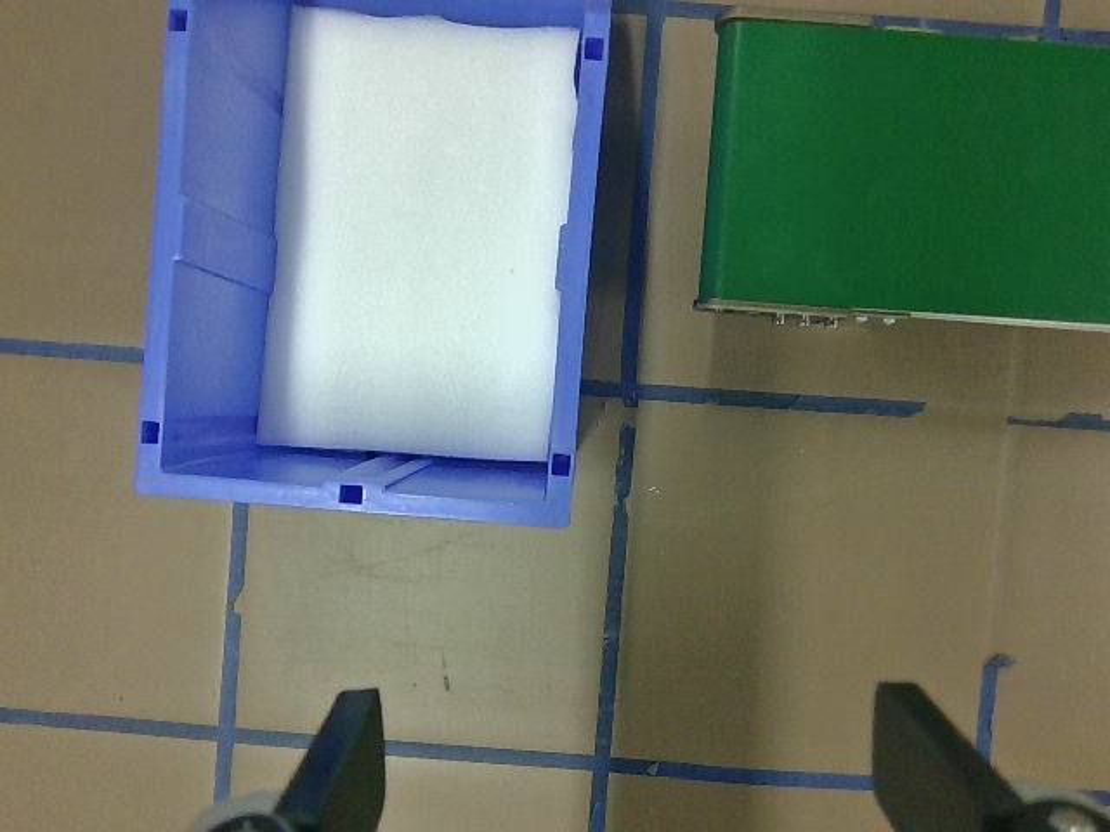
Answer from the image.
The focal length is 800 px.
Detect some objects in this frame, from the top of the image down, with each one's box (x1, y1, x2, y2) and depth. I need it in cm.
1. blue plastic bin: [137, 0, 610, 527]; 40.3 cm
2. white foam sheet: [258, 7, 578, 461]; 47.4 cm

